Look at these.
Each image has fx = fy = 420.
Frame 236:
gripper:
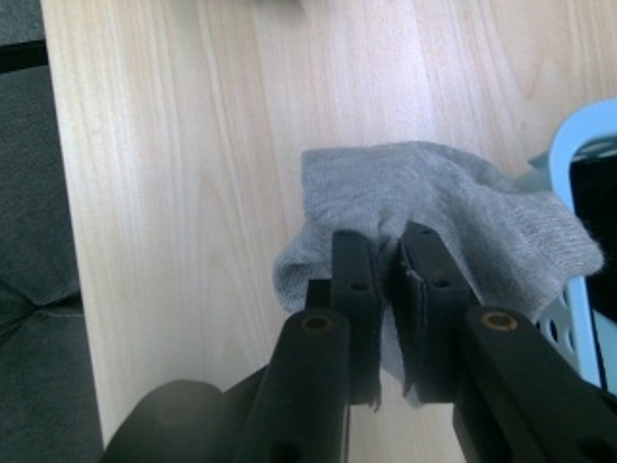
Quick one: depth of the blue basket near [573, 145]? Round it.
About 12 cm.

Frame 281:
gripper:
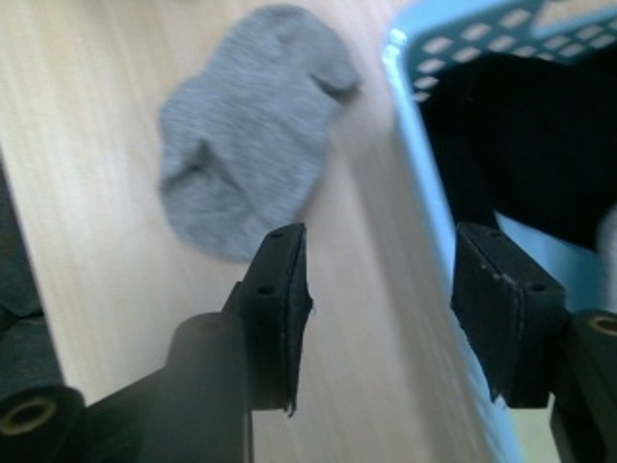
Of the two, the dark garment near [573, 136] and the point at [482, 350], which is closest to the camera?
The point at [482, 350].

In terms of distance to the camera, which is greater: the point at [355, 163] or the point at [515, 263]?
The point at [355, 163].

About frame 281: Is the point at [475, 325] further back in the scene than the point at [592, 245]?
No.

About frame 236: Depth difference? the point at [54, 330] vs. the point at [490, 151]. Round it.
About 16 cm.

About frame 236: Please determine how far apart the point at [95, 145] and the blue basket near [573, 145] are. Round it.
About 22 cm.

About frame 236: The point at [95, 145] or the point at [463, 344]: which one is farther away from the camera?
The point at [95, 145].

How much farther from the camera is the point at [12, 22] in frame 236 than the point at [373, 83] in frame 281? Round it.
81 cm.

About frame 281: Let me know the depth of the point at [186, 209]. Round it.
About 22 cm.

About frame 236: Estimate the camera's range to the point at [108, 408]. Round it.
About 22 cm.

